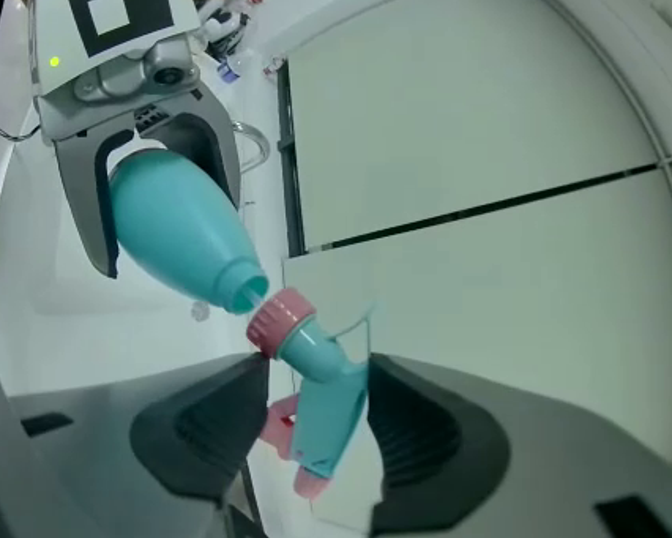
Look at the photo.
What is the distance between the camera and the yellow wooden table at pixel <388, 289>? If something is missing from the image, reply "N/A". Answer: N/A
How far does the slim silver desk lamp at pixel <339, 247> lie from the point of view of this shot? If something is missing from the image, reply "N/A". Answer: N/A
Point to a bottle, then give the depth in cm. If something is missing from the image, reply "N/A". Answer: <174, 231>, 11.0 centimetres
